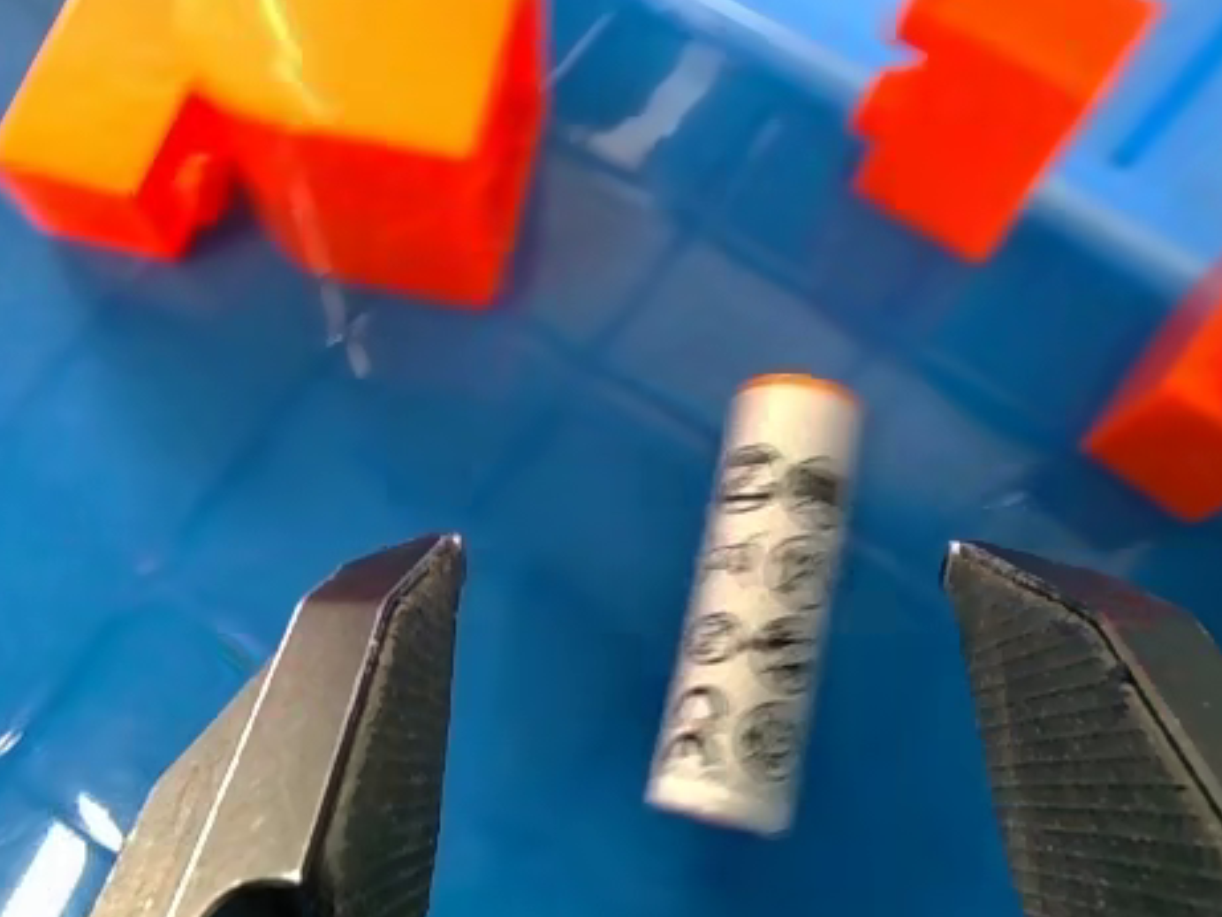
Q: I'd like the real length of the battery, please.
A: 5.5 centimetres
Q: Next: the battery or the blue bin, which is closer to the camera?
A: the battery
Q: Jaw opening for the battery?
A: 1.6 centimetres
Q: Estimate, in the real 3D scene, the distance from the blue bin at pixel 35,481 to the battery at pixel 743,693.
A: 9.8 centimetres
